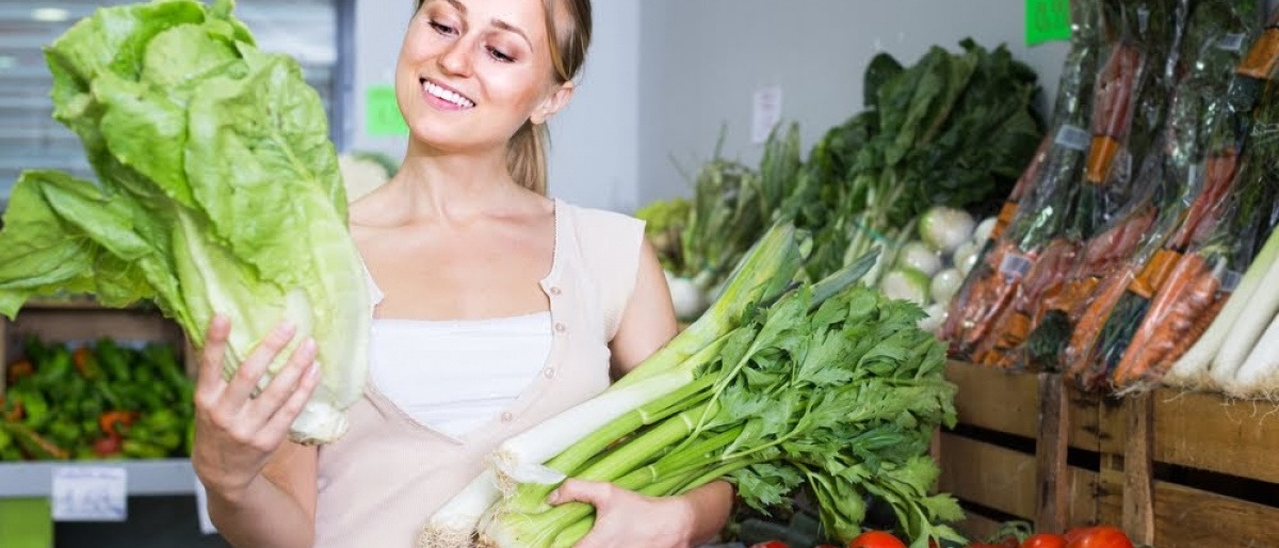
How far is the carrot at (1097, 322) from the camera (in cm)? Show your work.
Endpoints: (1128, 263), (1065, 373)
Physical size ≈ 21.9 cm
Apparent size = √((1128 − 1065)² + (373 − 263)²) = 127 px
Focal length ≈ 1460 px
Depth = focal length × physical size ÷ apparent size = 1460 × 21.9 ÷ 127 = 251.8 cm
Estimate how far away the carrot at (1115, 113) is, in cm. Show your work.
Endpoints: (1126, 41), (1092, 183)
Physical size ≈ 28.5 cm
Apparent size = √((1126 − 1092)² + (183 − 41)²) = 146 px
Depth = focal length × physical size ÷ apparent size = 1460 × 28.5 ÷ 146 = 285.0 cm
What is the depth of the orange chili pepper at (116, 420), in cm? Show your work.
Endpoints: (99, 419), (136, 419)
Physical size ≈ 11.6 cm
Apparent size = 136 − 99 = 37 px
Depth = focal length × physical size ÷ apparent size = 1460 × 11.6 ÷ 37 = 457.7 cm
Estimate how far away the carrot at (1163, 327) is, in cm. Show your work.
Endpoints: (1205, 255), (1120, 387)
Physical size ≈ 25.6 cm
Apparent size = √((1205 − 1120)² + (387 − 255)²) = 157 px
Depth = focal length × physical size ÷ apparent size = 1460 × 25.6 ÷ 157 = 238.1 cm
